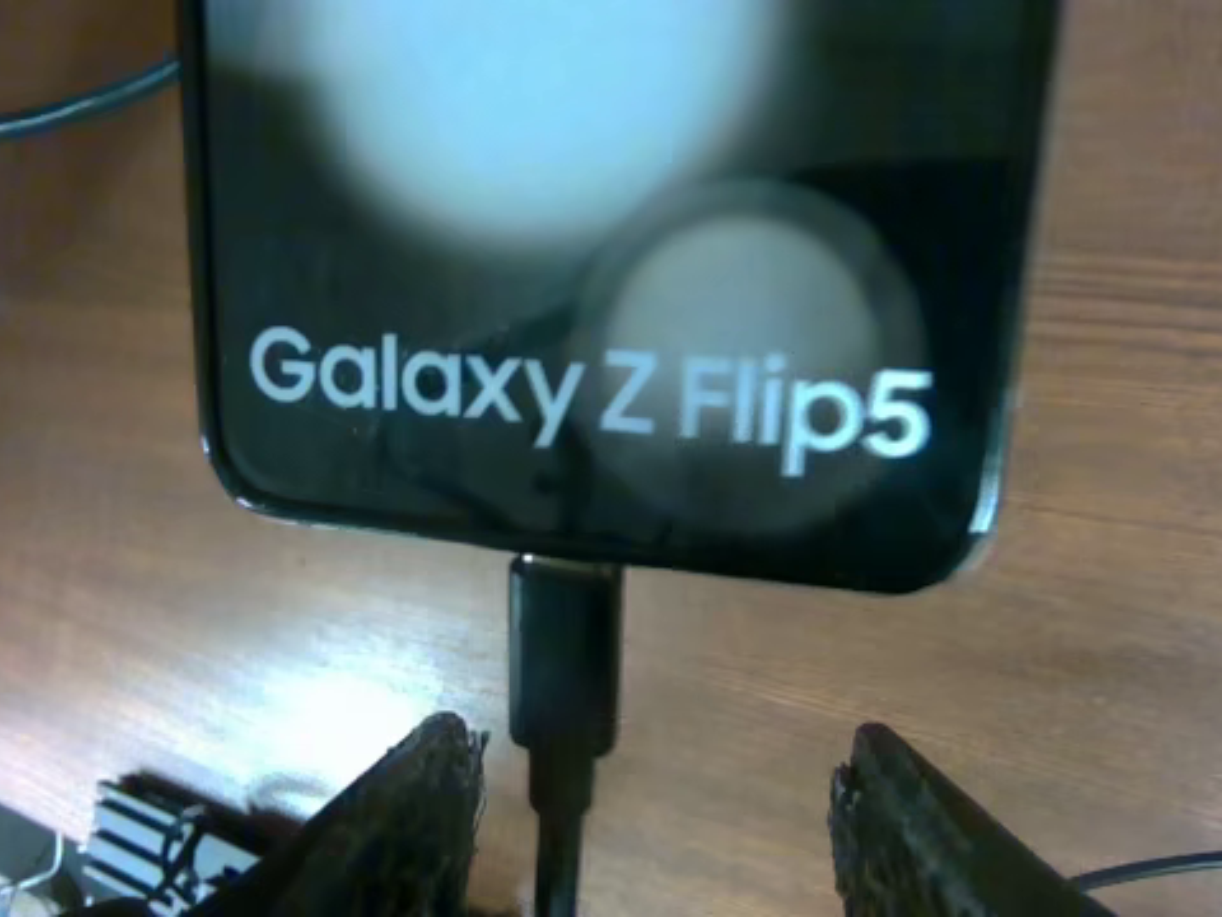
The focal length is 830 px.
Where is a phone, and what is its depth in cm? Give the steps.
Position in the image: (612, 233)
Edge pixels: (194, 296), (1022, 296)
Span in the image = 1022 - 194 = 828 px
True span ≈ 7.1 cm
Depth = focal length · true span / span in the image = 830 · 7.1 / 828 = 7.1 cm
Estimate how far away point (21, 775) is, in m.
0.599
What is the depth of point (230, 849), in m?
0.467
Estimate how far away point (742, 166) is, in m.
0.063
